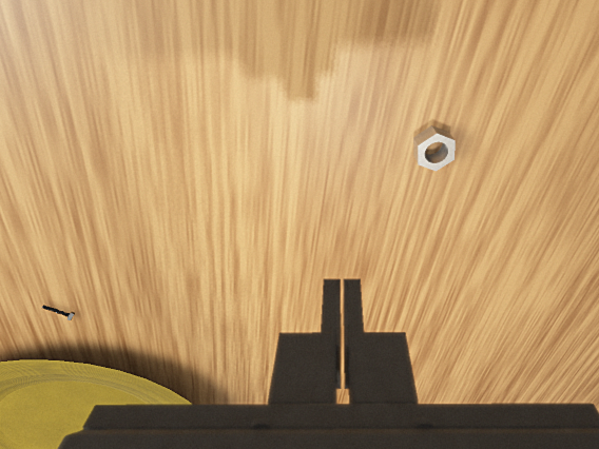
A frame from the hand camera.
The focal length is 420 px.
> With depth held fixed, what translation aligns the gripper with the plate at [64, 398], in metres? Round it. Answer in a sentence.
Getting the TCP in line with the plate takes 0.21 meters left and 0.19 meters down.
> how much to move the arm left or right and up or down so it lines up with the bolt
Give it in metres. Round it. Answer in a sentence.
Lining up the fingers on the bolt means moving them 0.18 meters left and 0.10 meters down.
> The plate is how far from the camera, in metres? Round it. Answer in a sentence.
The photo places the plate at a depth of 0.32 meters.
